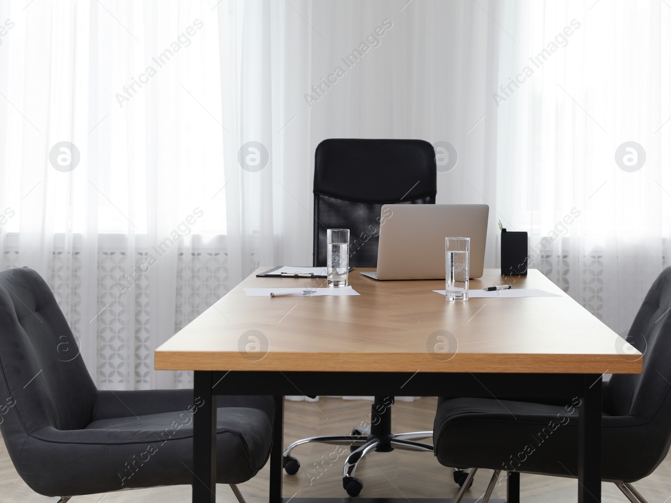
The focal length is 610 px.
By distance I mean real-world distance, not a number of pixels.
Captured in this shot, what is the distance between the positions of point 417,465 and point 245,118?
1.90m

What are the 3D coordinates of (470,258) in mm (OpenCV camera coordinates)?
(414, 20, 1859)

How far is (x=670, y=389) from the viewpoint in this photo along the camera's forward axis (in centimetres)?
123

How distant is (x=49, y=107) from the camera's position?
3.19 m

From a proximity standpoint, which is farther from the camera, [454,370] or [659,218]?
[659,218]

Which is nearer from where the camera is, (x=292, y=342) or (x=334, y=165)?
(x=292, y=342)

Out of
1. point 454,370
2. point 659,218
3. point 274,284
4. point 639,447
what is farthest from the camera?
point 659,218

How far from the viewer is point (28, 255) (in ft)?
10.6

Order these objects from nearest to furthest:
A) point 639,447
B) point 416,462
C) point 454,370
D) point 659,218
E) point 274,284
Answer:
point 454,370 < point 639,447 < point 274,284 < point 416,462 < point 659,218

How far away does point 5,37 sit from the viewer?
322 cm

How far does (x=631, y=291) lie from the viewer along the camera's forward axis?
123 inches

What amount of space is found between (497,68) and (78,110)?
2.20 metres

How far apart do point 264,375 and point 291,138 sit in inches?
93.3

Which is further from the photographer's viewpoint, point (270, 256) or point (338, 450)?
point (270, 256)

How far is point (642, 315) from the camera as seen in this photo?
1.57 metres

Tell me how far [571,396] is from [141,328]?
2.70m

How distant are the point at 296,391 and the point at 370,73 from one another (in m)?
2.51

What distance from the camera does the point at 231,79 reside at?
3.13 meters

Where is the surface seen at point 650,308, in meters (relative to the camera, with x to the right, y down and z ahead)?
(0.80, 0.14, 1.53)

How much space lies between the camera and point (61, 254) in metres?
3.27

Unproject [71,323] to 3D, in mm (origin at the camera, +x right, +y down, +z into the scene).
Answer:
(-1396, 379, 3252)

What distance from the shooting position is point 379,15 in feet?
10.3

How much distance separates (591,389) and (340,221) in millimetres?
1570
